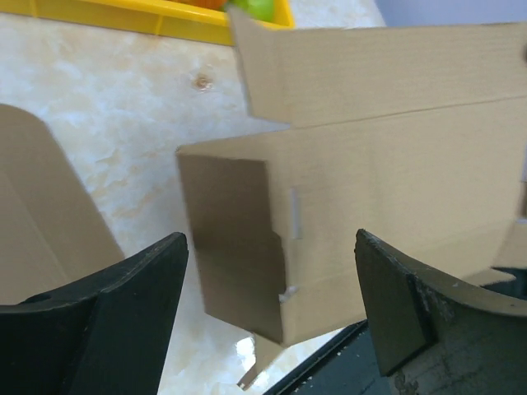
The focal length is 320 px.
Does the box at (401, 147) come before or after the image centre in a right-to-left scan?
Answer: before
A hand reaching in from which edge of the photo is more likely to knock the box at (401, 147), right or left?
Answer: right
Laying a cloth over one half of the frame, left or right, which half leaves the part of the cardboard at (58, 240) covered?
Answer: left
